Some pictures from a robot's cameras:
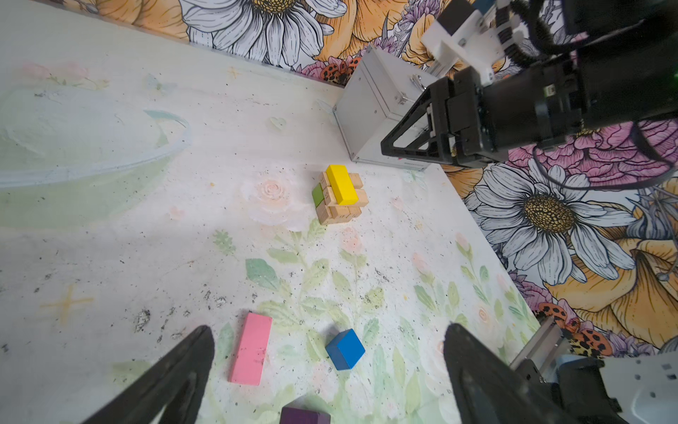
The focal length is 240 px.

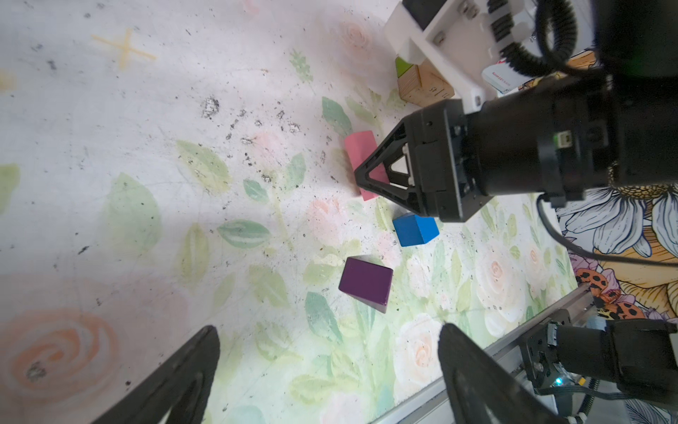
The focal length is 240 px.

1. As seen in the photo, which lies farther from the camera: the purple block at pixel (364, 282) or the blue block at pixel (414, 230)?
the blue block
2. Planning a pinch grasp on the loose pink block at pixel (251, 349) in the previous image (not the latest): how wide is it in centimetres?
roughly 3.0 centimeters
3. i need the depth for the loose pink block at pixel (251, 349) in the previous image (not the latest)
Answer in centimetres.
roughly 24.9 centimeters
